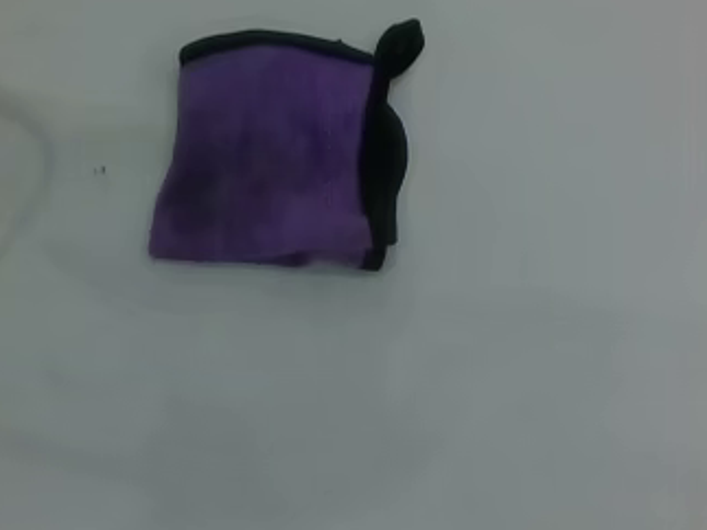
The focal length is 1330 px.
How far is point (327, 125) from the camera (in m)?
0.589
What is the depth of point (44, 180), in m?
0.602
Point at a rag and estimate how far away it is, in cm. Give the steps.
Location: (270, 180)
Edge pixels: (176, 135), (407, 146)
Span in the image = √((407 - 176)² + (146 - 135)²) = 231 px
True span ≈ 10.4 cm
Depth = focal length × true span / span in the image = 1330 × 10.4 / 231 = 59.9 cm
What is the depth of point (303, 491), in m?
0.517
